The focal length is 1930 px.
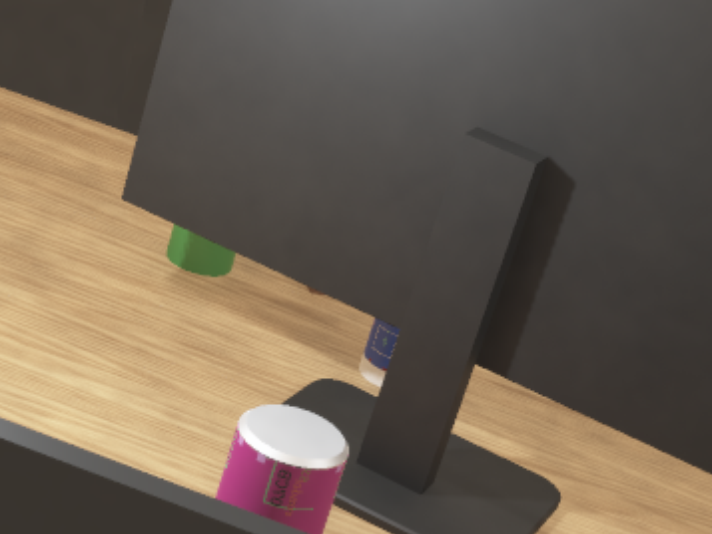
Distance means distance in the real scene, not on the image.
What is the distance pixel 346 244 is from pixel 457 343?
117 mm

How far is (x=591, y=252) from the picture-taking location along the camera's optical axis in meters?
1.342

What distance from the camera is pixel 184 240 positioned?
5.494 feet

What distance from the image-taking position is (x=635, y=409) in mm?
1359

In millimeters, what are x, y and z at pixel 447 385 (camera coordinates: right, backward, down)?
(66, -1385, 85)

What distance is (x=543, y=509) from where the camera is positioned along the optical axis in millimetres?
1451

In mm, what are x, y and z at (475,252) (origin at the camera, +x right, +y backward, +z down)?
(84, -1349, -10)

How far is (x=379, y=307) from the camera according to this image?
1422 millimetres

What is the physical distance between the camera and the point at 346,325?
1.673 m

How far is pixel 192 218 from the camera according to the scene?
4.818 ft

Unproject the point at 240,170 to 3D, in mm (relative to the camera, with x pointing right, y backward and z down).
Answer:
(-87, -1441, -72)

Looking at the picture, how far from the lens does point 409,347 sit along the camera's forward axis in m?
1.390

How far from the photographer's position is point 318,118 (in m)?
1.403
